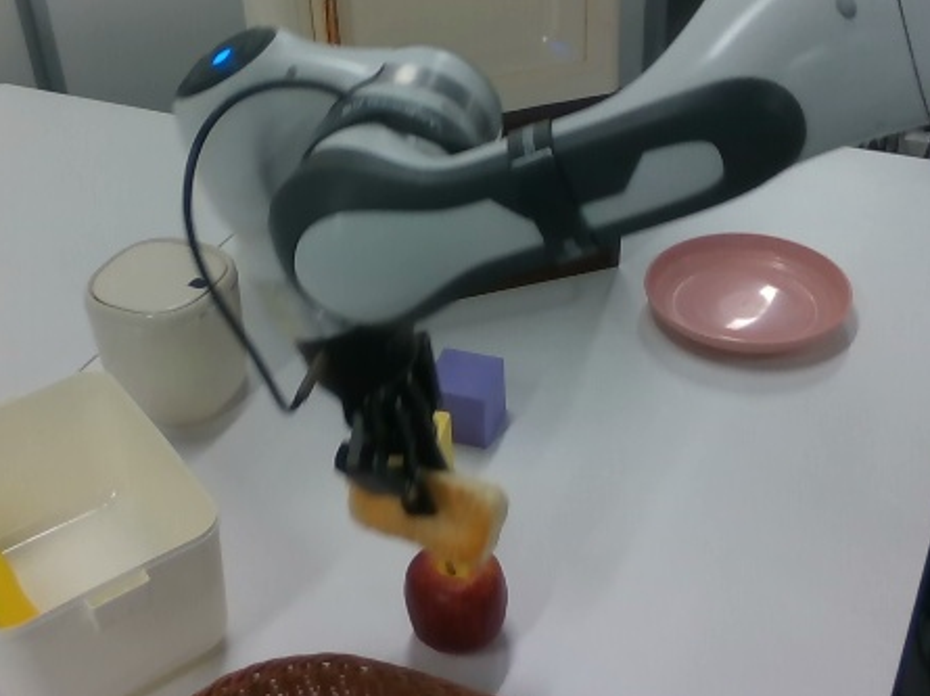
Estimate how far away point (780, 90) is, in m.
0.556
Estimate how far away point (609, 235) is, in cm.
59.3
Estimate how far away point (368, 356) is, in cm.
78.5
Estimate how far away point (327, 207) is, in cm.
60.7
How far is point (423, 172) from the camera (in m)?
0.605
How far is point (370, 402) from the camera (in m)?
0.808
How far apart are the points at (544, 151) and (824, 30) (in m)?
0.131
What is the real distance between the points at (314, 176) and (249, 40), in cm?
11.7
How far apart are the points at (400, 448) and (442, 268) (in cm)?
26.0
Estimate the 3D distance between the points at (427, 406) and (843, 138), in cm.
36.8
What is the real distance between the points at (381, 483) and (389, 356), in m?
0.088
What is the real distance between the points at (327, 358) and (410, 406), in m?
0.096
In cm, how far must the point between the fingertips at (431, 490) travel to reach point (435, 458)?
2.2
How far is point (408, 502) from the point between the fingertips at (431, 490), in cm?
3.5
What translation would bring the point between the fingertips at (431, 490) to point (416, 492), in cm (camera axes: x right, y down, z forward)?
-1.2, -0.5, -3.4
